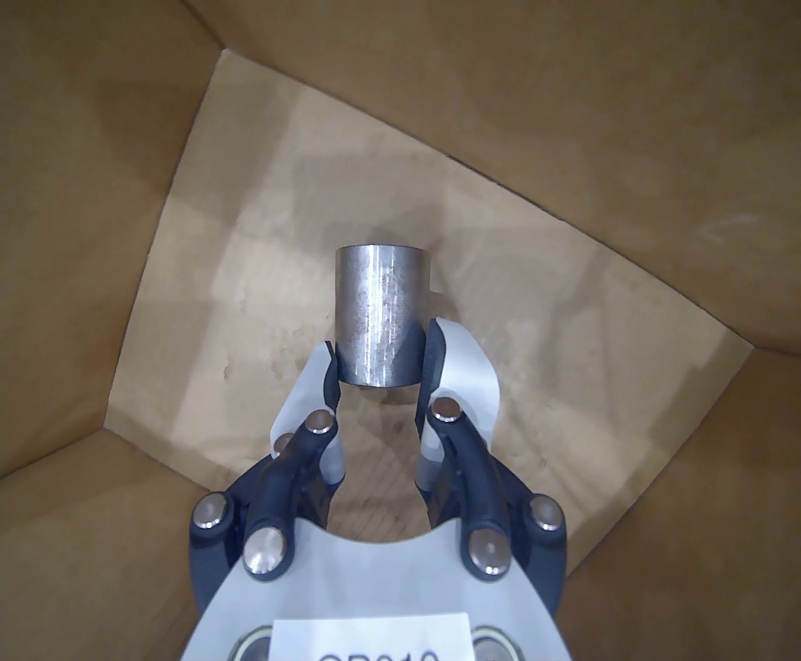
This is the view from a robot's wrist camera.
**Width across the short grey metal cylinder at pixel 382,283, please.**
3.4 cm

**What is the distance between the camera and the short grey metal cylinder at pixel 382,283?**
10.3 cm

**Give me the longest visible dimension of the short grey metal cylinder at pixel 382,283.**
4.9 cm

